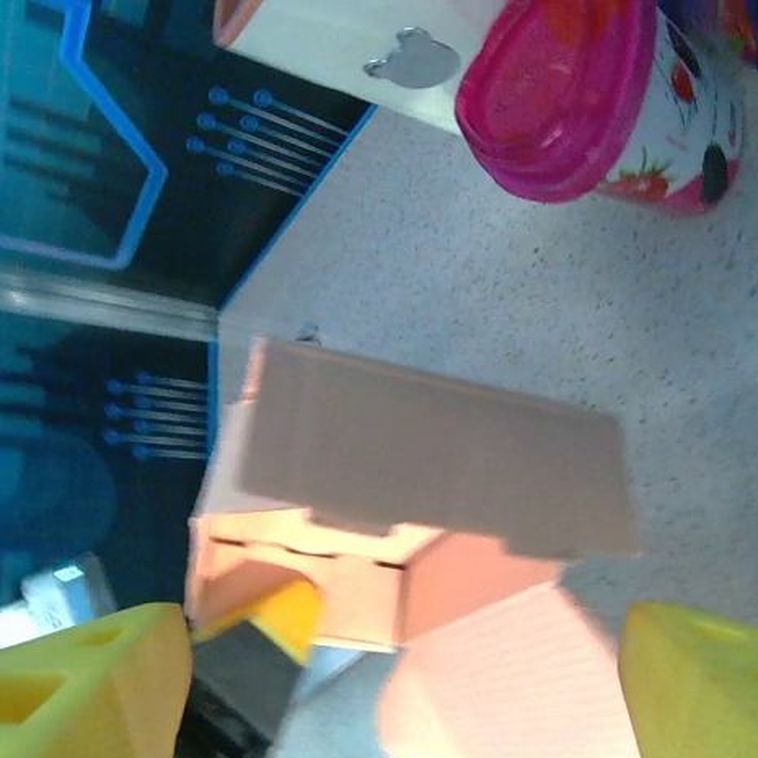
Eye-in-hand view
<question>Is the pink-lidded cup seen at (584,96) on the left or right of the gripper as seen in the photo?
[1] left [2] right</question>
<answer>2</answer>
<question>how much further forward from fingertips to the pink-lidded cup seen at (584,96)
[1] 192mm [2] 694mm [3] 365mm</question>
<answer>1</answer>
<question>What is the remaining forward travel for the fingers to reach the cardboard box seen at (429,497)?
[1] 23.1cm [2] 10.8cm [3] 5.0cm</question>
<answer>3</answer>
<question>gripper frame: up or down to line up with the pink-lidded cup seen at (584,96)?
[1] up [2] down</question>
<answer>1</answer>
